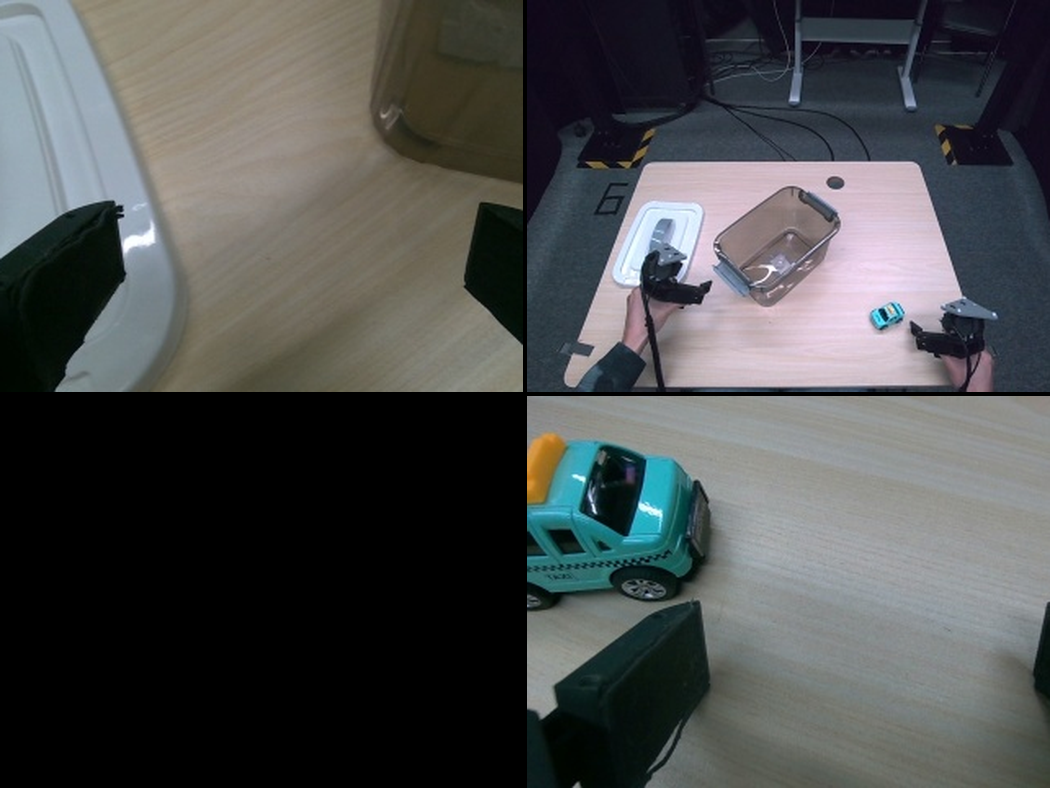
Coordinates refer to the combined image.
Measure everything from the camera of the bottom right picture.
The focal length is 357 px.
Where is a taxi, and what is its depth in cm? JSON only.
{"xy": [591, 519], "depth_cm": 8.4}
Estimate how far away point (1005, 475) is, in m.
0.133
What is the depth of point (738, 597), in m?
0.110
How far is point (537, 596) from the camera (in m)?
0.100
